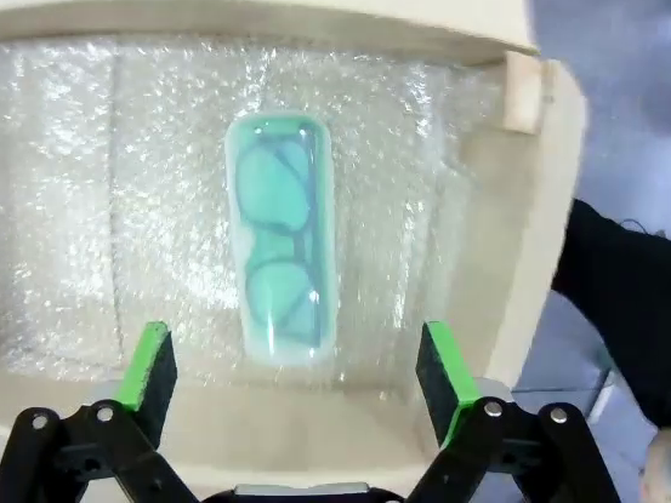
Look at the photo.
Question: narrower than 3 cm, the case near (282, 234)? Yes or no?
Answer: no

Question: Estimate the camera's range to the case near (282, 234). Give it in centimetres.
Answer: 25.9 cm

